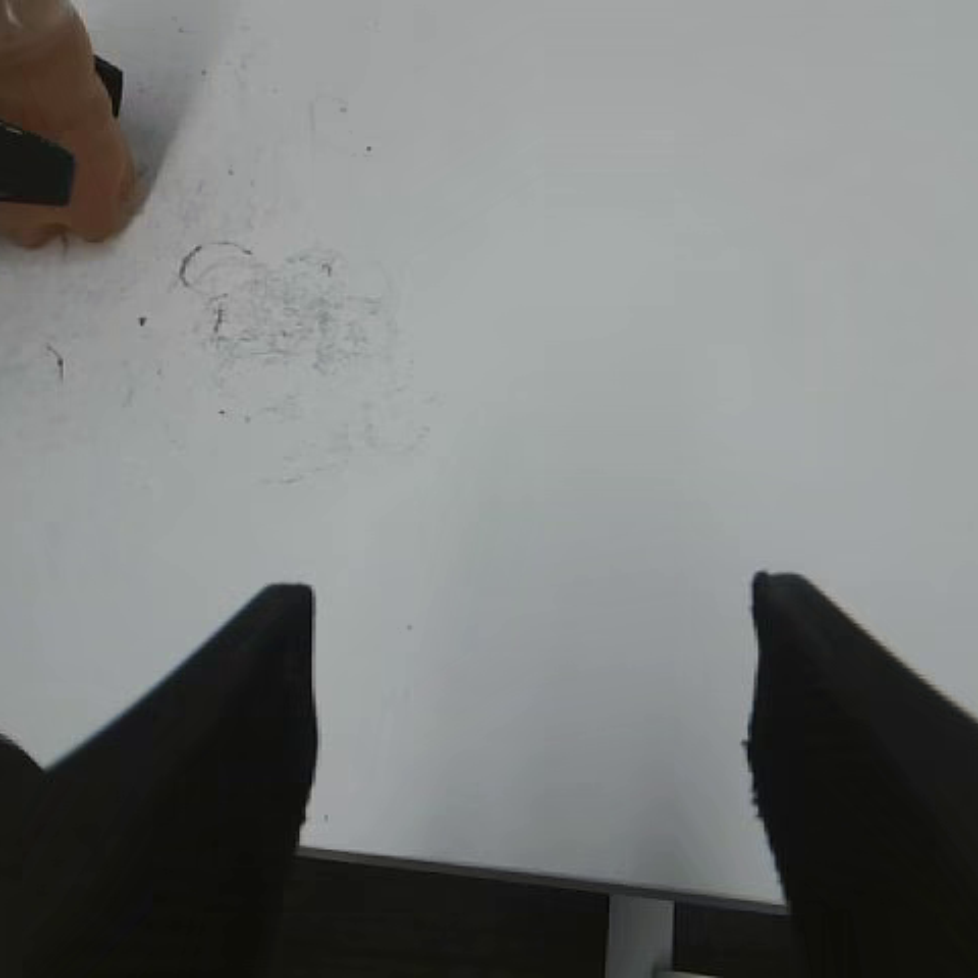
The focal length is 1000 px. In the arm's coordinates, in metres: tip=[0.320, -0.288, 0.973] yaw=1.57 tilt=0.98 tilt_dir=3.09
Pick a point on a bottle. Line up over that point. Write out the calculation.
Bottle: at (17, 60)
Spot straight below the gripper: (479, 905)
Error right in the picture ≈ -0.162 m
Error up in the picture ≈ 0.250 m
Picture right, in the arm's axes = (cos(yaw), sin(yaw)) = (cos(1.57), sin(1.57)) = (0.001, 1.000)
Picture up, in the arm's axes = (-sin(yaw), cos(yaw)) = (-1.000, 0.001)
Move = error right × picture right + error up × picture up = -0.162 × (0.001, 1.000) + 0.250 × (-1.000, 0.001) = (-0.250, -0.162) m
Goal = tip + move = (0.320, -0.288) + (-0.250, -0.162) = (0.070, -0.450) m
Distance to move = √((-0.250)² + (-0.162)²) = 0.298 m
Lined up before the move (within 0.02 m)? 0.298 ≥ 0.02, so no
